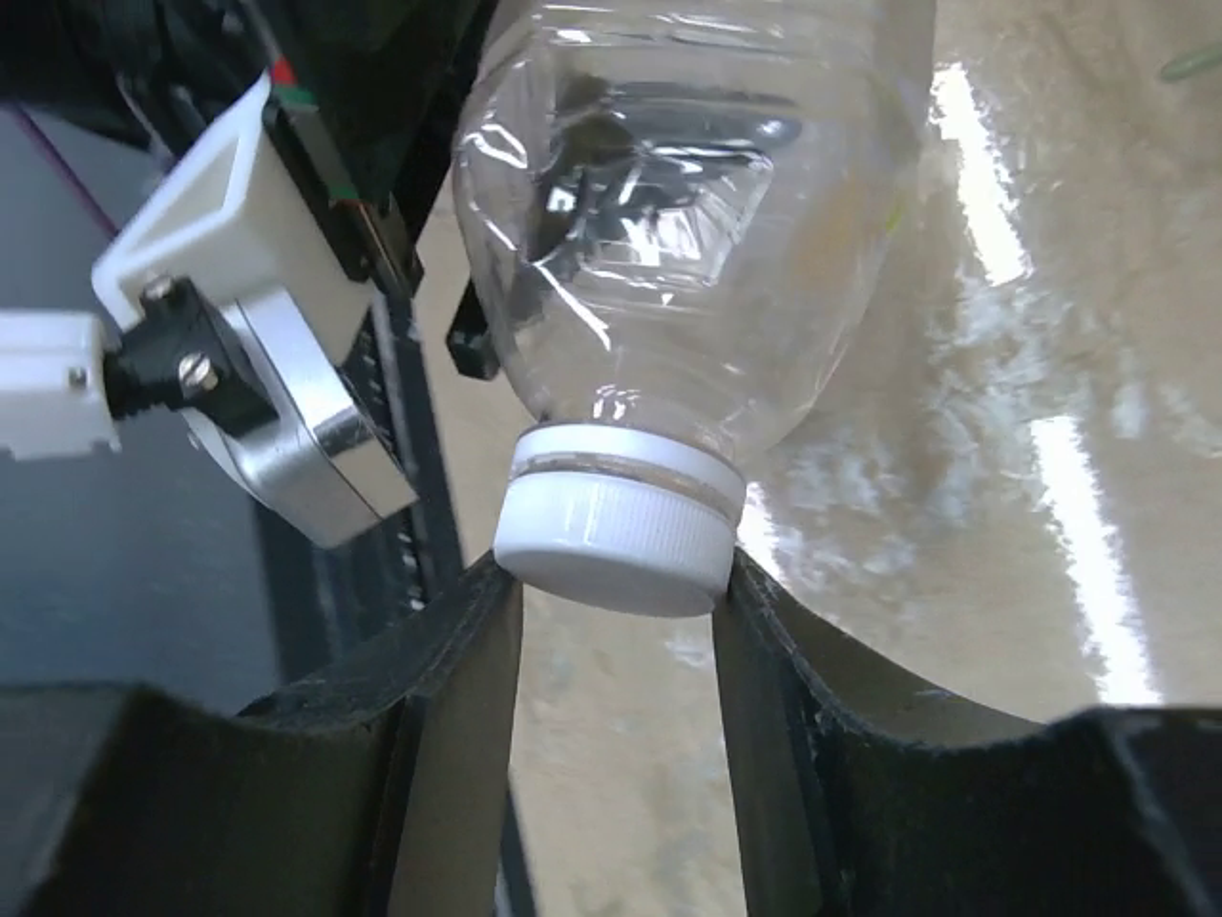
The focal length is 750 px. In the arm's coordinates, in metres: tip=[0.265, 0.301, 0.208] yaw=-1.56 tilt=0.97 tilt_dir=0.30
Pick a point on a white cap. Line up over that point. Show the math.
White cap: pixel (634, 539)
Where the gripper would land: (619, 560)
Offset right in the image ≈ 0.016 m
Offset up in the image ≈ 0.006 m
Image right, in the arm's axes = (cos(yaw), sin(yaw)) = (cos(-1.56), sin(-1.56)) = (0.011, -1.000)
Image up, in the arm's axes = (-sin(yaw), cos(yaw)) = (1.000, 0.011)
Move = offset right × image right + offset up × image up = 0.016 × (0.011, -1.000) + 0.006 × (1.000, 0.011) = (0.006, -0.016) m
Goal = tip + move = (0.265, 0.301) + (0.006, -0.016) = (0.271, 0.285) m
Length of the move = √(0.006² + (-0.016)²) = 0.017 m
Already lined up (within 0.02 m)? 0.017 < 0.02, so yes
